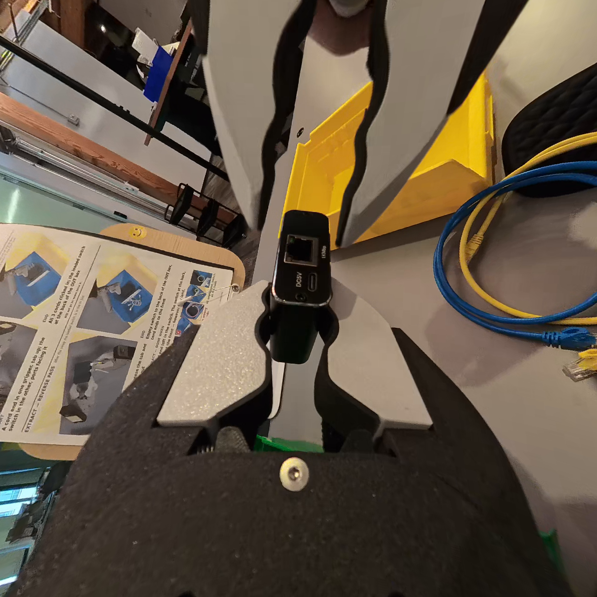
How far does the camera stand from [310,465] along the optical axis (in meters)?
0.05

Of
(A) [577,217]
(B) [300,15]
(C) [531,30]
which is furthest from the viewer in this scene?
(C) [531,30]

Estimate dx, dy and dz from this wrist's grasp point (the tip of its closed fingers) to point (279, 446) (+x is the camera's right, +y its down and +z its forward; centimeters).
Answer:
(-2.0, 17.8, 14.3)

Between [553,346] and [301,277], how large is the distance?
0.858 feet

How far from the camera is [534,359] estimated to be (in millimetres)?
227

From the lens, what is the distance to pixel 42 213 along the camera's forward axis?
3.31 meters

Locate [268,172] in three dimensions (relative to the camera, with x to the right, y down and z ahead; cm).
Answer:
(-1.1, -4.7, 9.4)

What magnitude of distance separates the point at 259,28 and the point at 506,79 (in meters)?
0.43

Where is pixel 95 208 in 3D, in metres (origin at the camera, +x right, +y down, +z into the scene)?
(-2.745, -1.216, 3.384)

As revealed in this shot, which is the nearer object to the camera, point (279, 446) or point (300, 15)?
point (300, 15)

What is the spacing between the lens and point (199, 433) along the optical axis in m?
0.06

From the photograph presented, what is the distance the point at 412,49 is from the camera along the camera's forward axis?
73 millimetres

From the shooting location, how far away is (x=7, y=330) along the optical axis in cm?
33.2

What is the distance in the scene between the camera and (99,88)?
420.4 centimetres

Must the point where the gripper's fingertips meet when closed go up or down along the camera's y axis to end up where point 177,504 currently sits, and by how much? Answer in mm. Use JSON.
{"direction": "down", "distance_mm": 45}

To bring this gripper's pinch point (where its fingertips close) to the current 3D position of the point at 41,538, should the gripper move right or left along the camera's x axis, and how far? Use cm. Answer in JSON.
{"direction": "left", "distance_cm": 4.4}

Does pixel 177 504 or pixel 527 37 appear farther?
pixel 527 37

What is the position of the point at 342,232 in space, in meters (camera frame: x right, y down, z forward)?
(0.019, -0.028, 0.106)

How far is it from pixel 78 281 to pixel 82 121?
5.50m

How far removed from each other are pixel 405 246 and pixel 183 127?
8.651ft

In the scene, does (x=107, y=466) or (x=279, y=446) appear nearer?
(x=107, y=466)

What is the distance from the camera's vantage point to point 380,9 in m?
0.07

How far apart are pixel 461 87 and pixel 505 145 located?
0.30 metres

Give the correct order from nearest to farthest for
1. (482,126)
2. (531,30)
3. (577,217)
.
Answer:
(577,217) → (482,126) → (531,30)

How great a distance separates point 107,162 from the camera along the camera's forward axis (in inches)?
94.44

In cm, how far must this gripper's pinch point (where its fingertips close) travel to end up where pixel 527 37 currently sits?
47.2

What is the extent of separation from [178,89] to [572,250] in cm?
262.6
